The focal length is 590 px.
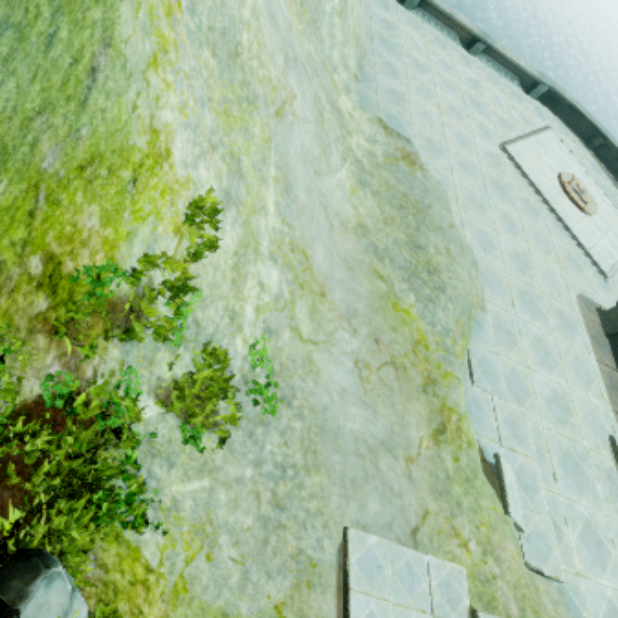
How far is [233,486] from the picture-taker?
28.4 ft

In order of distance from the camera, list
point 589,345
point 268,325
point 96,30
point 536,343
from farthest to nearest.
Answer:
point 589,345, point 536,343, point 268,325, point 96,30

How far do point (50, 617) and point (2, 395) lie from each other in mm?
2316

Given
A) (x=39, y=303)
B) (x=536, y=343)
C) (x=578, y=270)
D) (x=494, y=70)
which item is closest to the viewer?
(x=39, y=303)

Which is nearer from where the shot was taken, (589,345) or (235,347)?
(235,347)

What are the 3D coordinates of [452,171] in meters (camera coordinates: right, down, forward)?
(4.36, -4.38, 18.76)

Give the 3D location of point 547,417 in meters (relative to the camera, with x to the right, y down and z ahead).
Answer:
(5.46, 2.35, 15.74)

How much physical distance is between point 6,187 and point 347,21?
45.8ft

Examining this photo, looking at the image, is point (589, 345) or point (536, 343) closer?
point (536, 343)

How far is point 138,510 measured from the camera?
682 centimetres

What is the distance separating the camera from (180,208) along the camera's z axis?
770 cm

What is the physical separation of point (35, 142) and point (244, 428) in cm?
527

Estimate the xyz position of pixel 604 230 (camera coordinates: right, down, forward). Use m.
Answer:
(10.79, -3.19, 23.84)

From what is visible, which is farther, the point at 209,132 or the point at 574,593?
the point at 574,593

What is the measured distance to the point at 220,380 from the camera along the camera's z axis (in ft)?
28.9

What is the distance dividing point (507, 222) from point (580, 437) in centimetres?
652

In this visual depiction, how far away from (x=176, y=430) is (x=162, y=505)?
0.97 m

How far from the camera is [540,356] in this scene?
16.8 m

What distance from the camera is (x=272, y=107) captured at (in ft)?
34.3

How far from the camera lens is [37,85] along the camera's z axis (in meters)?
5.16

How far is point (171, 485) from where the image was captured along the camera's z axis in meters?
7.93

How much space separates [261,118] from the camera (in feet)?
33.3

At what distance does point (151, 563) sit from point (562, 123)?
26.8 m
